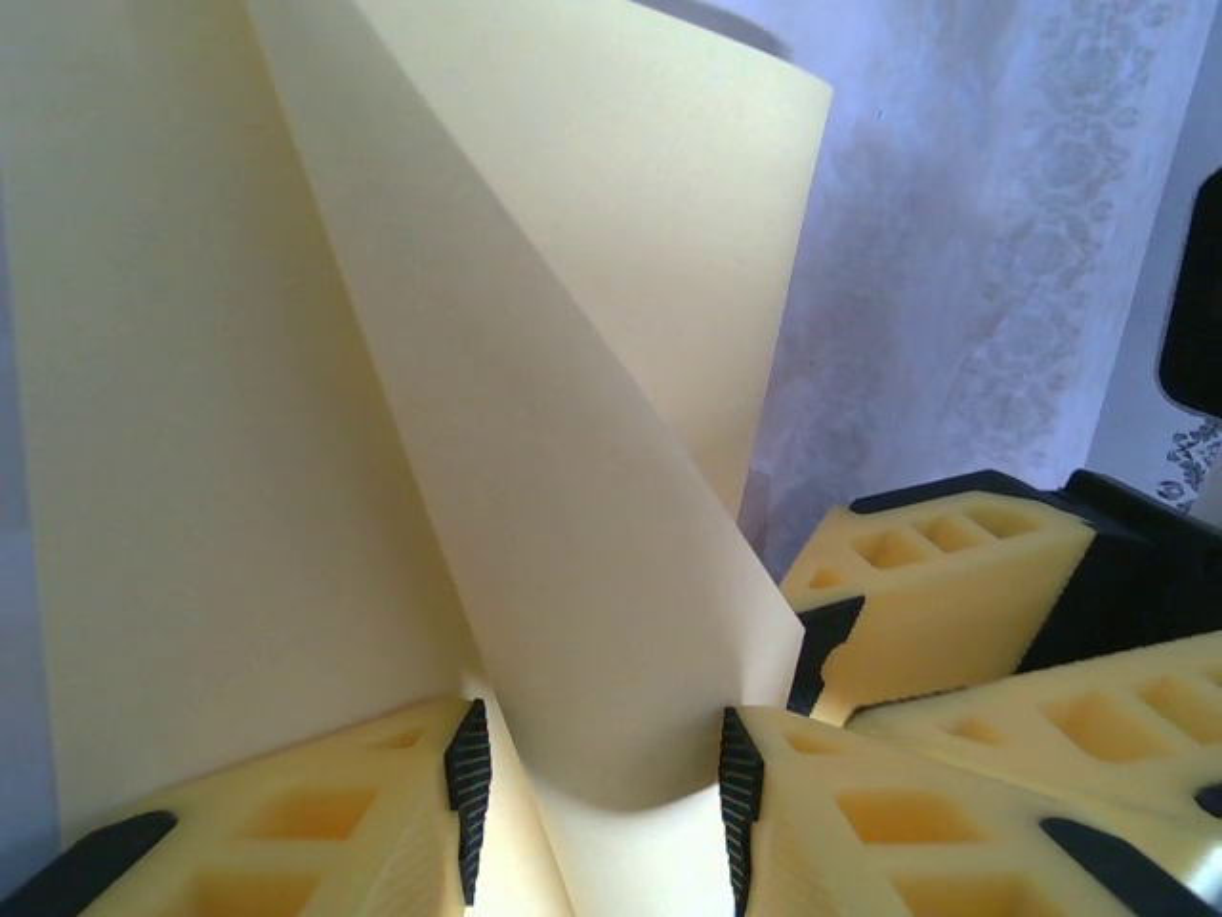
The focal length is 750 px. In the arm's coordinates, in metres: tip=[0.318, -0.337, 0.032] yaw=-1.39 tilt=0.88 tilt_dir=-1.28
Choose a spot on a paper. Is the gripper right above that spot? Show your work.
Paper: pixel (625, 616)
Spot straight below the gripper: (591, 731)
Error right in the picture ~ 0.005 m
Error up in the picture ~ 0.015 m
Picture right, in the arm's axes = (cos(yaw), sin(yaw)) = (cos(-1.39), sin(-1.39)) = (0.180, -0.984)
Picture up, in the arm's axes = (-sin(yaw), cos(yaw)) = (0.984, 0.180)
Move = error right * picture right + error up * picture up = 0.005 * (0.180, -0.984) + 0.015 * (0.984, 0.180) = (0.016, -0.002) m
Target = tip + move = (0.318, -0.337) + (0.016, -0.002) = (0.334, -0.339) m
Distance to move = sqrt(0.016**2 + (-0.002)**2) = 0.016 m
Lined up (within 0.02 m)? 0.016 < 0.02, so yes
